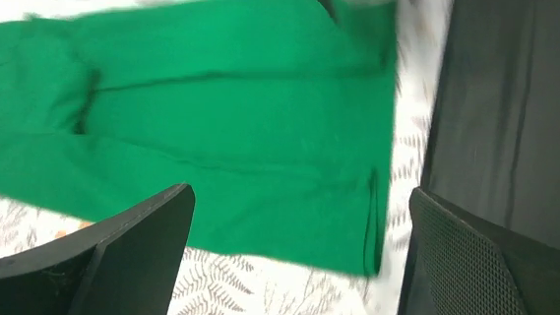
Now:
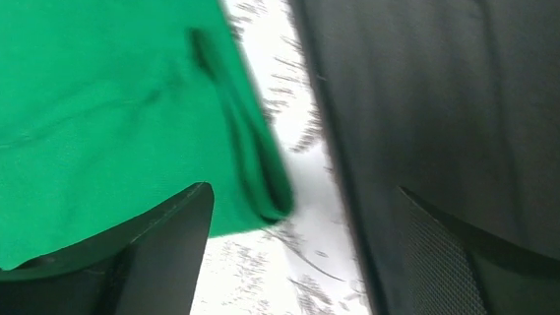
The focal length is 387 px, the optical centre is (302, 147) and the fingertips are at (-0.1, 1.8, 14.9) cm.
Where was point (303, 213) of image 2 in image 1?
[380, 281]
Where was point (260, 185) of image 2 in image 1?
[371, 250]
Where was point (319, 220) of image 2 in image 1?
[386, 287]
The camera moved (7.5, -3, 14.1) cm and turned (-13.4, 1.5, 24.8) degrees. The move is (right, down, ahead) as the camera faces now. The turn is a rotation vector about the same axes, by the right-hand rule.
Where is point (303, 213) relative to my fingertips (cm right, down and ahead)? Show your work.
In image 1: (380, 281)
Lens distortion: small
With the camera's turn undone = (380, 281) rotated by (13.4, -1.5, -24.8) degrees = (395, 148)
Disparity in x = 395 - 303 = 92 px
Pixels from centre = 395 - 302 = 93 px
Depth = (focal length · move right - pixels from centre · move ahead) / disparity = (387 · 7.5 - 93 · 14.1) / 92 = (2902.5 - 1311.3) / 92 = 1591.2 / 92 = 17.3 cm
Right of the camera = (x - centre x) · depth / focal length = (303 - 302) · 17.3 / 387 = 0.0 cm
Down from the camera = (y - centre y) · depth / focal length = (213 - 147) · 17.3 / 387 = 3.0 cm
Offset = (right, down, depth) - fingertips = (0.0, 3.0, 17.3) - (-0.1, 1.8, 14.9) = (0.1, 1.2, 2.4) cm
Between the fingers? no
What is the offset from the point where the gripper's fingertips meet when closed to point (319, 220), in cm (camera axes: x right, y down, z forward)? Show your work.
In image 1: (386, 287)
Lens distortion: small
With the camera's turn undone = (386, 287) rotated by (13.4, -1.5, -24.8) degrees = (402, 150)
Disparity in x = 402 - 319 = 83 px
Pixels from centre = 402 - 302 = 100 px
Depth = (focal length · move right - pixels from centre · move ahead) / disparity = (387 · 7.5 - 100 · 14.1) / 83 = (2902.5 - 1410) / 83 = 1492.5 / 83 = 18.0 cm
Right of the camera = (x - centre x) · depth / focal length = (319 - 302) · 18.0 / 387 = 0.8 cm
Down from the camera = (y - centre y) · depth / focal length = (220 - 147) · 18.0 / 387 = 3.4 cm
Offset = (right, down, depth) - fingertips = (0.8, 3.4, 18.0) - (-0.1, 1.8, 14.9) = (0.9, 1.6, 3.1) cm
Between the fingers? no
